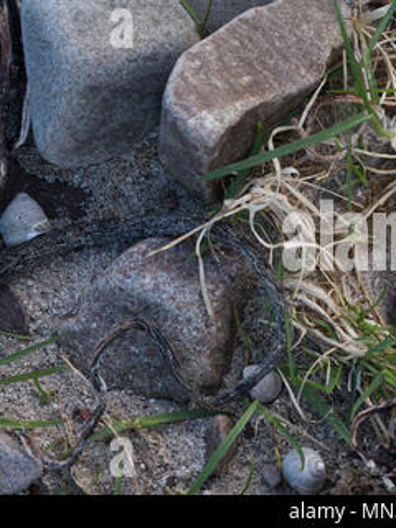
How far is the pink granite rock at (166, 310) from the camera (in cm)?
56.0
